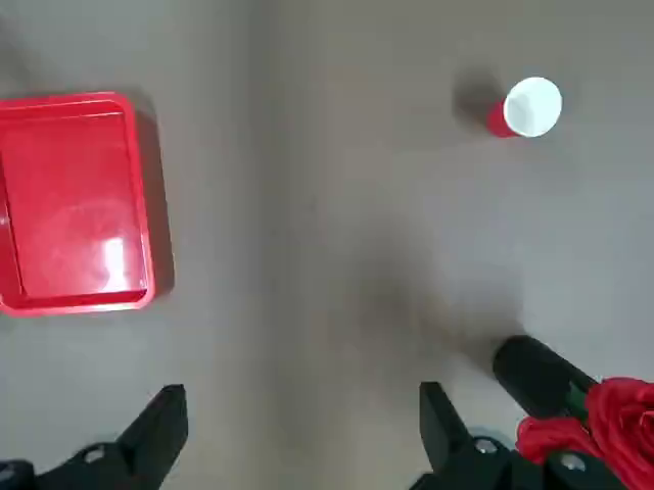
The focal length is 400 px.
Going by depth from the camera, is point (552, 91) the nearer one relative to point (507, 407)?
yes
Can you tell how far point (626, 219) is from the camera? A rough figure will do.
61 centimeters
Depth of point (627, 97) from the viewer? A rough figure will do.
59 centimeters
